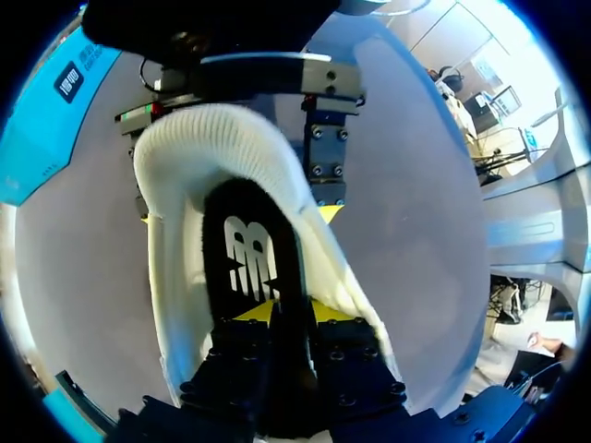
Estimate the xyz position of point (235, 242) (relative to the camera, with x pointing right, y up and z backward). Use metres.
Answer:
(-0.033, -0.009, -0.109)

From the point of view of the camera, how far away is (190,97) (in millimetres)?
73

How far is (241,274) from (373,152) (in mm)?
171

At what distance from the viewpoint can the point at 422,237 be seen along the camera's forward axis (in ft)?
0.598

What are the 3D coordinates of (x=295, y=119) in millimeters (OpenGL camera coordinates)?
(1, 104, -170)

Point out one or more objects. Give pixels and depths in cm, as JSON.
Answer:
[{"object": "black insole", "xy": [245, 250], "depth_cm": 11.0}]

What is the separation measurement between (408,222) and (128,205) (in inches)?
10.86

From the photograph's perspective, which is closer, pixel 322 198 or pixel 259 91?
pixel 259 91

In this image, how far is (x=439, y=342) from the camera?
17.5 centimetres

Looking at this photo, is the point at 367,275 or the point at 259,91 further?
the point at 367,275

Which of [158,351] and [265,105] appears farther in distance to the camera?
[265,105]

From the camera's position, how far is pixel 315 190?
99 mm

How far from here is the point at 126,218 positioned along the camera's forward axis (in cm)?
12.9

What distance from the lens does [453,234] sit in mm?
196

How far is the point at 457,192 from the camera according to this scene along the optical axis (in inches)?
8.19

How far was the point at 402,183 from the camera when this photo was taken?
0.606 feet

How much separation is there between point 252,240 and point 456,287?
0.270 m

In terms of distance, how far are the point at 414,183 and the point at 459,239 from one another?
11.4 centimetres
